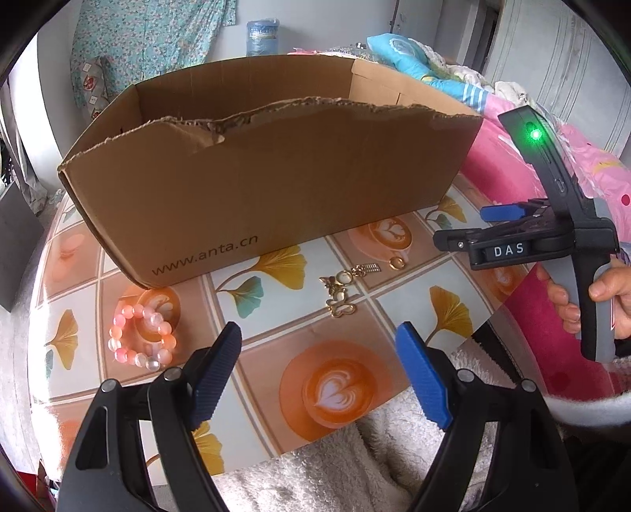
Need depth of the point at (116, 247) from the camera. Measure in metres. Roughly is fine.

0.10 metres

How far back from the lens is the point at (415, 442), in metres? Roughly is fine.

0.14 metres

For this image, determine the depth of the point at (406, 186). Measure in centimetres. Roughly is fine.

18 centimetres

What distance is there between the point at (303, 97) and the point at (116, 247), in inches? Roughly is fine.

12 inches

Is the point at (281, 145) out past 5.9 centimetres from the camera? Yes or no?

yes

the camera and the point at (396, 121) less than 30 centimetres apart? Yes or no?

yes

